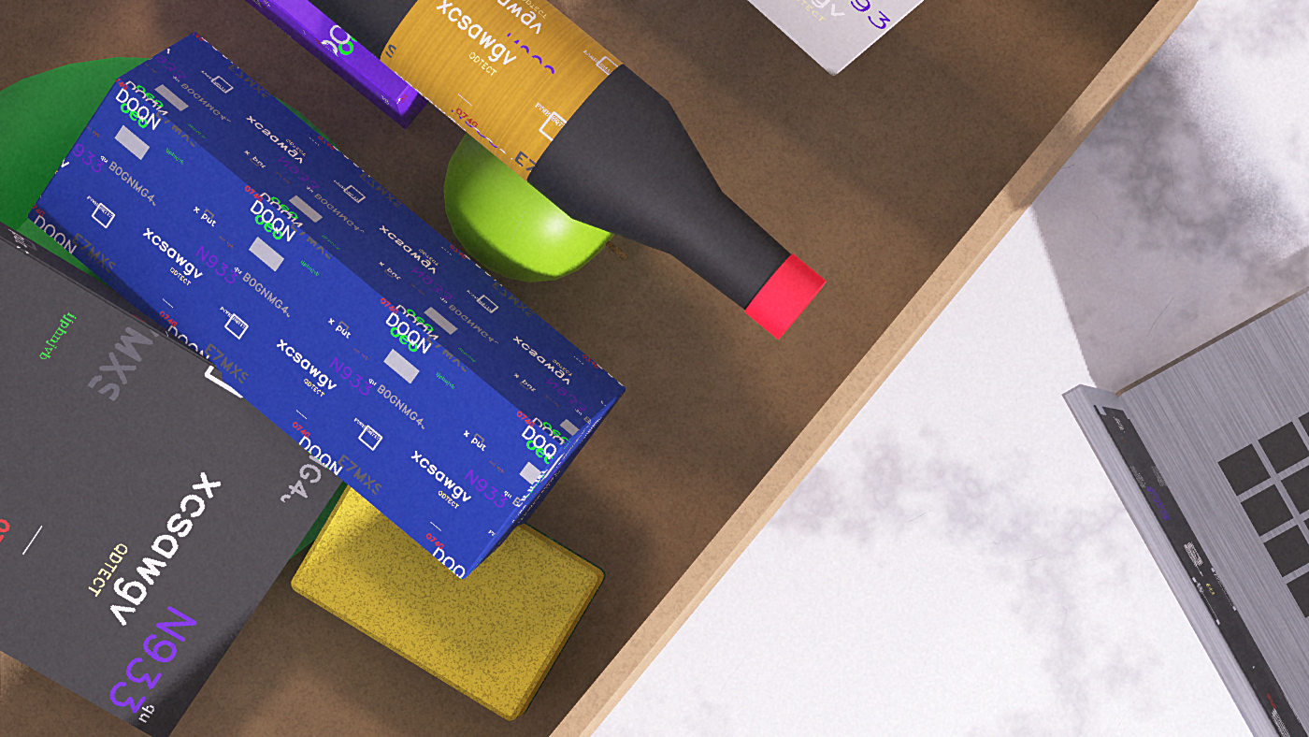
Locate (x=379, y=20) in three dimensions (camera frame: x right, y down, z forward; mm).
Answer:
(-107, -136, 1918)

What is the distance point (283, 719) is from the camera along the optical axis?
201.7cm

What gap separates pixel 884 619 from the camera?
6.642 ft

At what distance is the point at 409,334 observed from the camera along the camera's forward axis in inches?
75.27

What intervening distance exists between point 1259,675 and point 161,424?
443 millimetres

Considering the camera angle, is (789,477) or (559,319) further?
(559,319)

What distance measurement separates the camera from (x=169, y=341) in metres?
1.94

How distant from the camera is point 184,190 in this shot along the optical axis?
1927mm

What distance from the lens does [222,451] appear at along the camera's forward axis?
1958 millimetres

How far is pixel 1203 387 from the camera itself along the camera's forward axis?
2.02 meters

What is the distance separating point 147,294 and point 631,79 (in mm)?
211

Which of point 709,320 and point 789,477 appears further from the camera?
point 709,320

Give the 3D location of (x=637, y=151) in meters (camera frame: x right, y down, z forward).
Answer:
(-0.007, -0.084, 1.909)

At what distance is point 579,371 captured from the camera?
195.2cm

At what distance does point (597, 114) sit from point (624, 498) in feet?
0.63

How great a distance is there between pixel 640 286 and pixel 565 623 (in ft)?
0.51

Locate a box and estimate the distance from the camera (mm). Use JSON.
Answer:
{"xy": [325, 301], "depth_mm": 1921}
